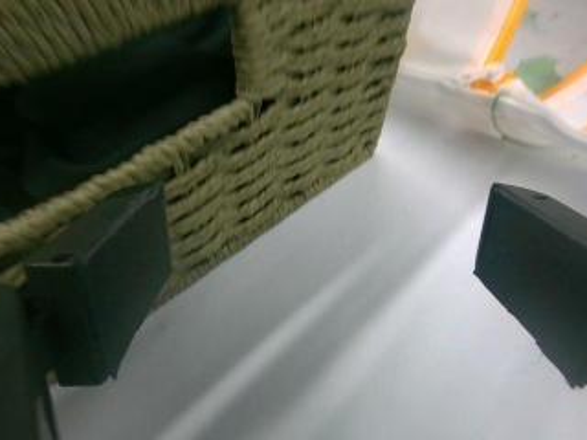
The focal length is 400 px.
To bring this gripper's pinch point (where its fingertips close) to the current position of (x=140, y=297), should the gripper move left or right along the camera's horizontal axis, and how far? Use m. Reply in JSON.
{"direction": "left", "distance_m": 0.039}

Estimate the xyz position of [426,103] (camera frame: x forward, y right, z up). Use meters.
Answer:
(0.243, 0.082, 0.072)

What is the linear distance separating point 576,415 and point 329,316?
9.0cm

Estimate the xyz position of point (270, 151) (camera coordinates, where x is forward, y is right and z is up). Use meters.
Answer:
(0.144, -0.008, 0.025)

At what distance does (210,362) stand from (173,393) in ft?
0.050

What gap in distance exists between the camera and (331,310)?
6.15 inches

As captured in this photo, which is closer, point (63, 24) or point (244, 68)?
point (63, 24)

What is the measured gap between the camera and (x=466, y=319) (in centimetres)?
15.5

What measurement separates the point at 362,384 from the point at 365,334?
19mm

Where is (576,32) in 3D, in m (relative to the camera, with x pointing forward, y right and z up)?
(0.311, 0.226, 0.150)

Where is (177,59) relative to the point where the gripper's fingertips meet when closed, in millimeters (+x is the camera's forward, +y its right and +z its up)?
(1, -38, 39)

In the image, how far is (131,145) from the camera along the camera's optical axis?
10.5 centimetres

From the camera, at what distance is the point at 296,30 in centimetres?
11.9

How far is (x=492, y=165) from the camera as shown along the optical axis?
0.689 ft

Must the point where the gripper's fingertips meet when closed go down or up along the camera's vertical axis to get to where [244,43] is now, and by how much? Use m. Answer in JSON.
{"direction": "up", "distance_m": 0.044}

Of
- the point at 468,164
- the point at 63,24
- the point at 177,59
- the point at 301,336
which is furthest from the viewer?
the point at 468,164

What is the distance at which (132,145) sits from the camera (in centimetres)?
10.5

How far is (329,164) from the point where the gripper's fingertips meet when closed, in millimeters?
78

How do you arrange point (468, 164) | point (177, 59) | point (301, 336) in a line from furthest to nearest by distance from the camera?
point (468, 164), point (301, 336), point (177, 59)

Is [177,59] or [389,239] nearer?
[177,59]

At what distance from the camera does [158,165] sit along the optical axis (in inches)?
4.24

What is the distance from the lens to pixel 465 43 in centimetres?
28.9

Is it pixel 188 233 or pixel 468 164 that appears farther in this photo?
pixel 468 164

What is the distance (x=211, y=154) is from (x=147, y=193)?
34 mm

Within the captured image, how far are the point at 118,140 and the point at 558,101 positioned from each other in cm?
26.3

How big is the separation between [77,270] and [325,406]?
9.9 centimetres

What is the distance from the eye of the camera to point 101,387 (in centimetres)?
13.6
